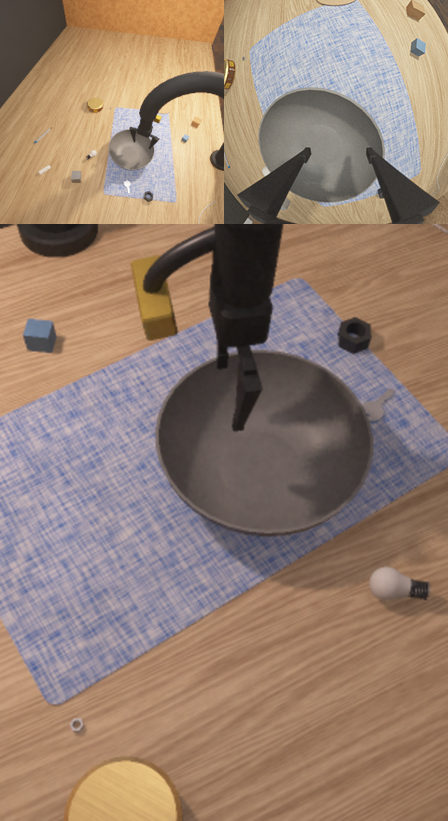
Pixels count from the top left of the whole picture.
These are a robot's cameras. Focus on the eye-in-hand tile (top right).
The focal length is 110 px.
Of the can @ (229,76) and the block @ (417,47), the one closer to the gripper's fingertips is the block.
